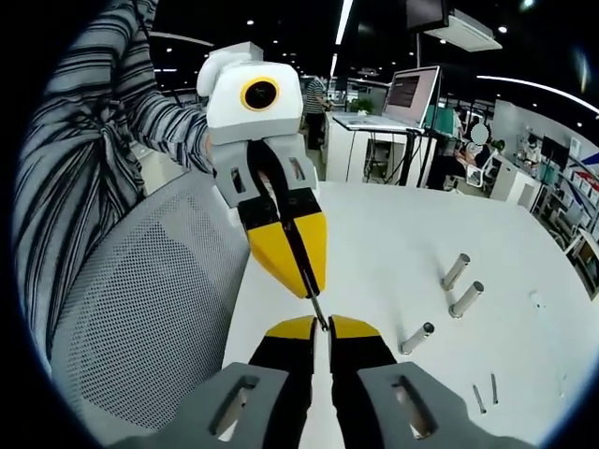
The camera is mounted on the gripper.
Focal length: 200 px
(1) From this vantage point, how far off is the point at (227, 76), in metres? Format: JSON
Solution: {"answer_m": 0.09}
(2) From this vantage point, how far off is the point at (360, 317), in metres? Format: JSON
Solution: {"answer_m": 0.23}
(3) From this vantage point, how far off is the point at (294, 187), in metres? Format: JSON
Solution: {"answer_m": 0.13}
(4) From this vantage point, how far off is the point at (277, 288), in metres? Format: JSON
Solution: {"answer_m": 0.26}
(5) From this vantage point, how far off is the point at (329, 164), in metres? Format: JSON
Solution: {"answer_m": 2.05}
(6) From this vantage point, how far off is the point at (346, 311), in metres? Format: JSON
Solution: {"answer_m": 0.24}
